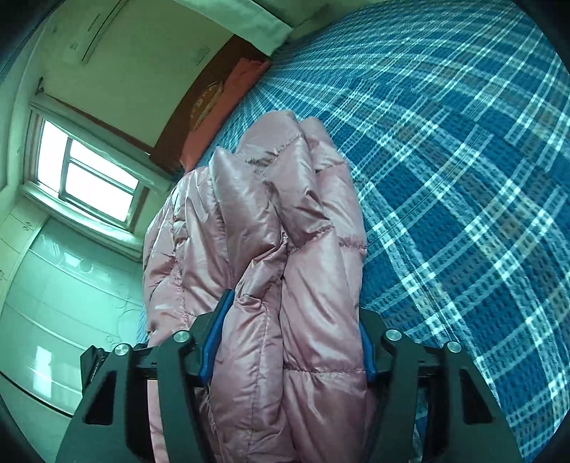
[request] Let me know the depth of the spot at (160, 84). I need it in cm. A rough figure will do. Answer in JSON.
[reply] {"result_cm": 124}
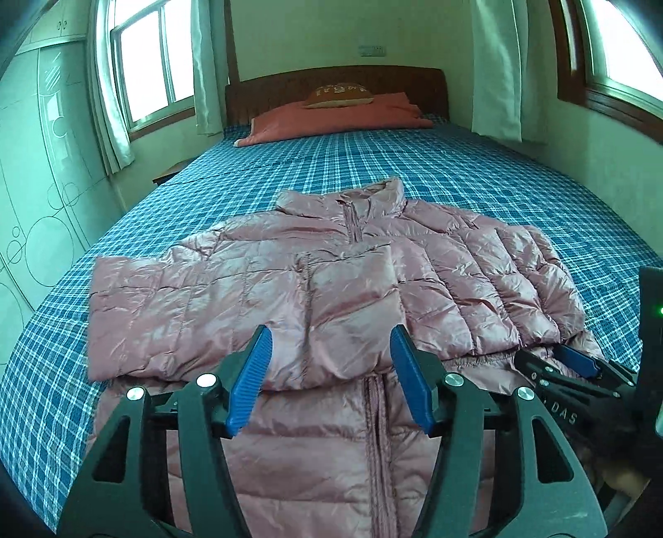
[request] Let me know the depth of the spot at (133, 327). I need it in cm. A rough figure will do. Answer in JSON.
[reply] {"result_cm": 19}
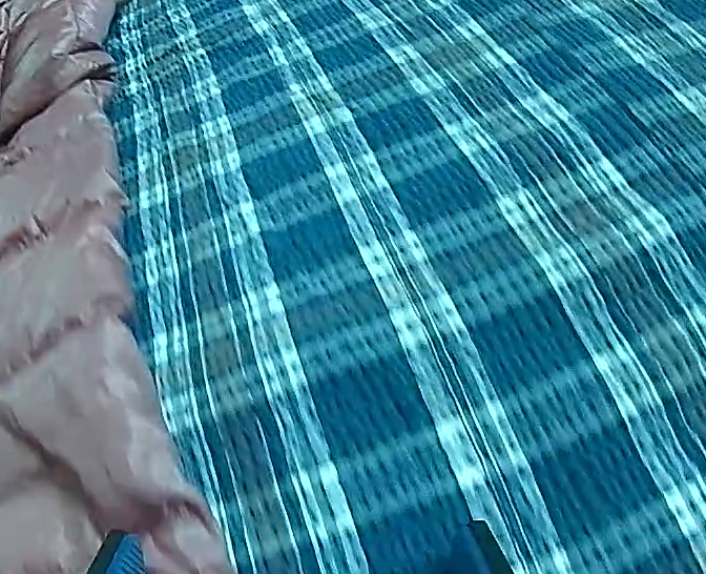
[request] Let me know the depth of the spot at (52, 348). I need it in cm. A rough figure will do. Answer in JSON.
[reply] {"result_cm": 16}
